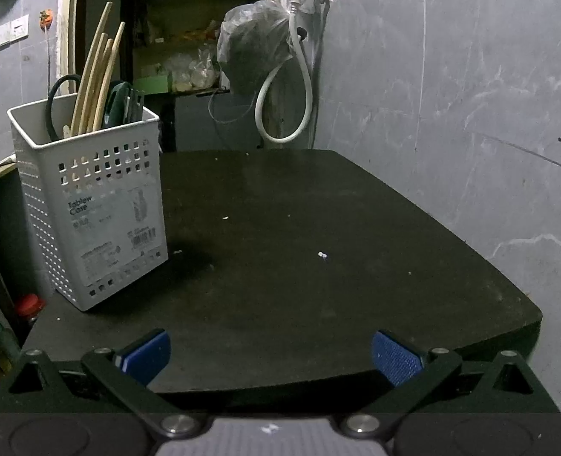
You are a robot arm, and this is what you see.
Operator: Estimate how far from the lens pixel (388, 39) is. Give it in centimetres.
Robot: About 50.4 cm from the camera.
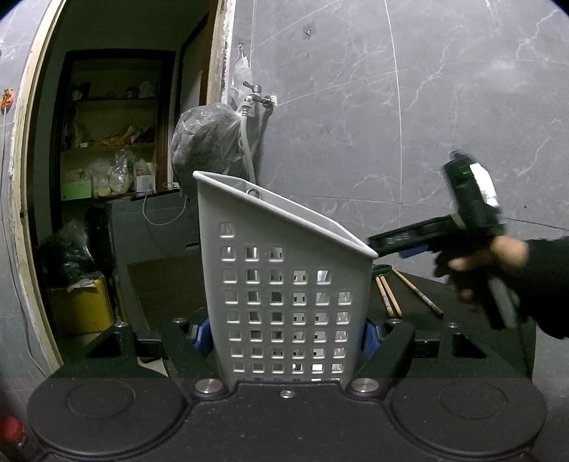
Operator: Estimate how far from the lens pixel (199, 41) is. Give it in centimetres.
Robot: About 131.6 cm from the camera.
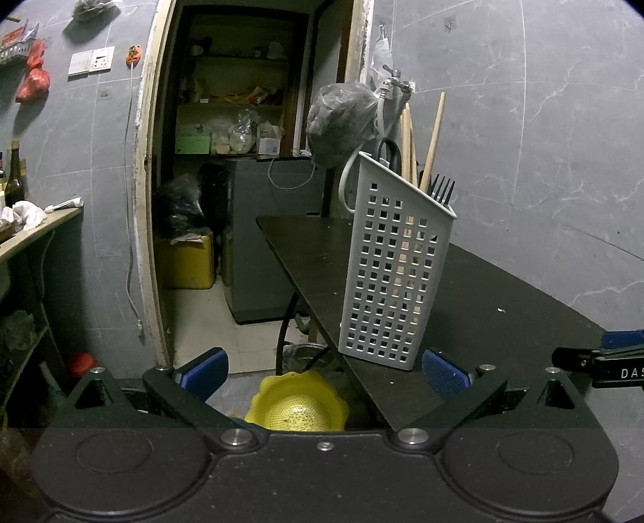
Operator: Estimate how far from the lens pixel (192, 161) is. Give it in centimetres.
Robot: About 188.6 cm from the camera.
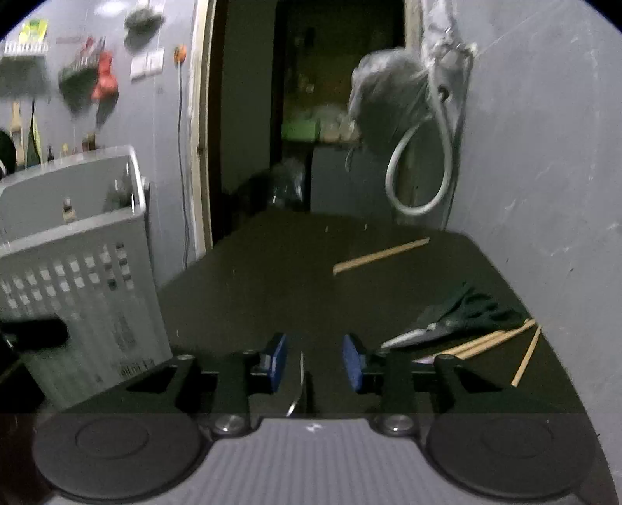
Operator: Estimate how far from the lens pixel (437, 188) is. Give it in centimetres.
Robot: About 74.4 cm from the camera.
